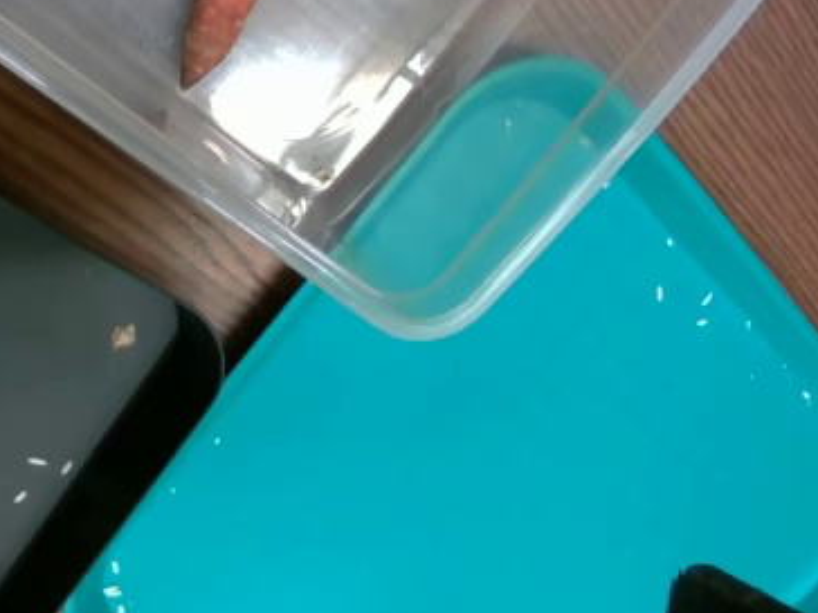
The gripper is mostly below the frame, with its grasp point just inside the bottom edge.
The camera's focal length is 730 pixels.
**Question:** What is the remaining forward travel for the fingers to reach the teal tray at 425,515? Round it. Answer in a sentence.
**Answer:** Along the gripper's pointing direction, the teal tray at 425,515 lies ahead of the fingertips by 19 cm.

**Question:** how far ahead along the gripper direction is the black tray at 32,389
Round it. Answer in a sentence.
**Answer:** The gripper's remaining advance to be level with the black tray at 32,389 is 15 cm.

**Question:** State the lateral offset of the teal tray at 425,515 with respect to the gripper tips. Round it. Answer in a sentence.
**Answer:** Seen from the wrist camera, the teal tray at 425,515 is offset from the fingertips by 5 cm right.

**Question:** The black tray at 32,389 is on the left or the right of the end effector? Answer in a sentence.
**Answer:** To grasp the black tray at 32,389, the jaws have to slide left.

